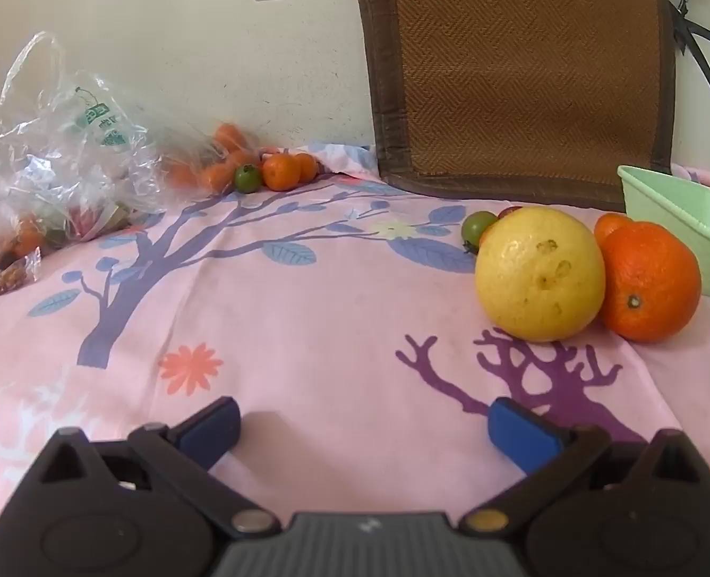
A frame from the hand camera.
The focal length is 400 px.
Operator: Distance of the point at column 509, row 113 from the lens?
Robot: 38.1 cm
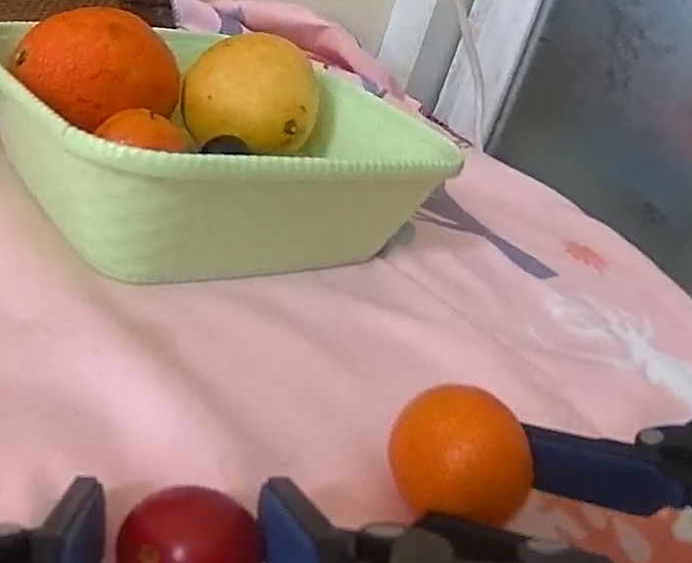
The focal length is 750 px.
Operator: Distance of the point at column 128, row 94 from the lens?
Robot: 28.9 cm
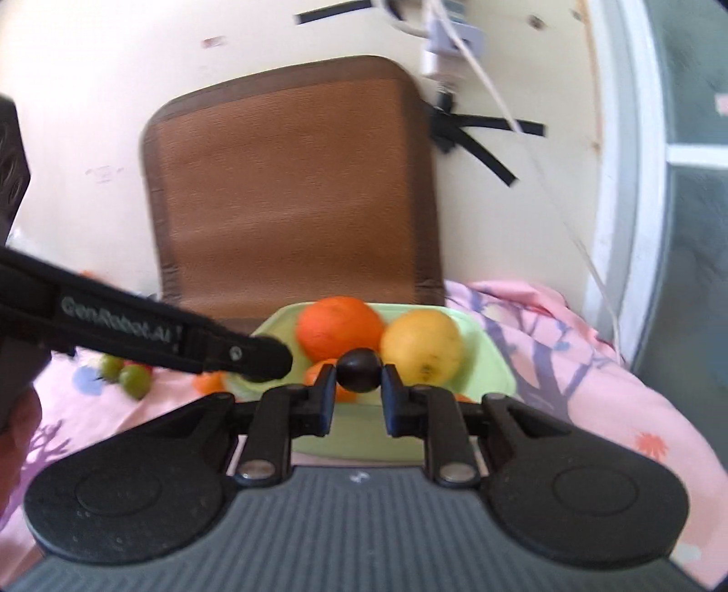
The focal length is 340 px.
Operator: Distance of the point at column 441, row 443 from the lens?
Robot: 6.8 cm
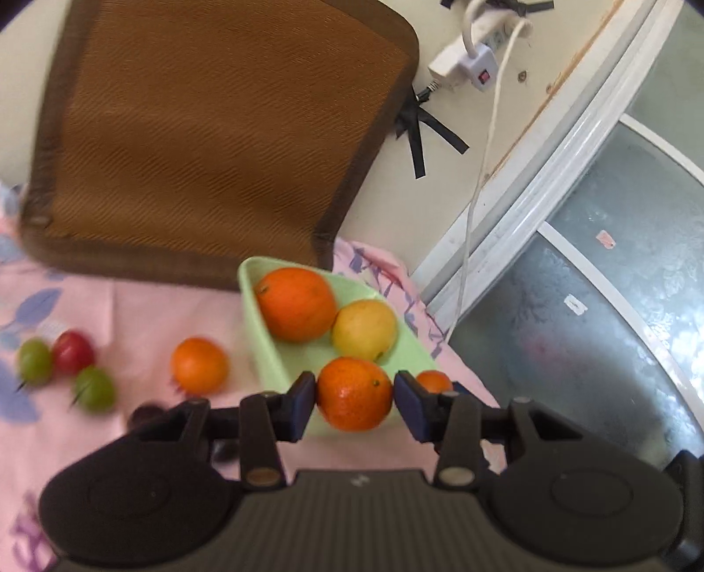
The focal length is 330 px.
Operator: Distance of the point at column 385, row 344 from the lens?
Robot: 29.7 cm
